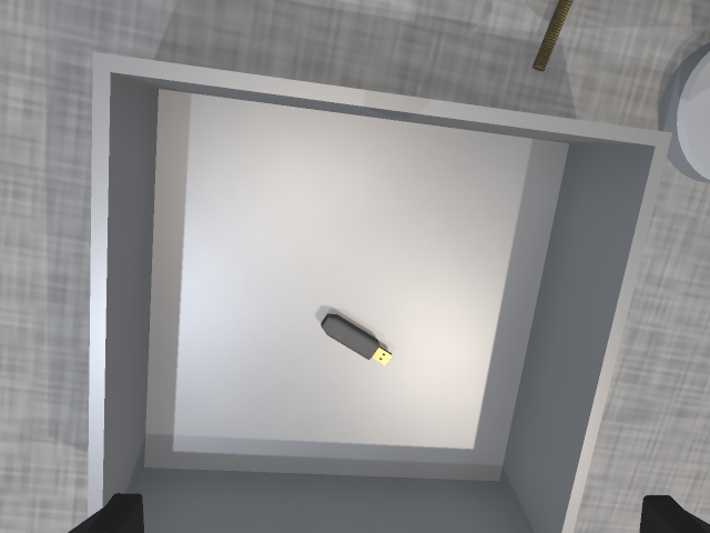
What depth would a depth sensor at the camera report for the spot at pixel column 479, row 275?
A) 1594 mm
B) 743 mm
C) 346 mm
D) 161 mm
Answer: C
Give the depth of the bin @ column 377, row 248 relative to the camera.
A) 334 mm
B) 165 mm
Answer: A
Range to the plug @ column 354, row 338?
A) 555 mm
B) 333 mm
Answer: B
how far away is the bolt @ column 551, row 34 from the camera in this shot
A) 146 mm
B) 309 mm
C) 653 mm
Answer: B
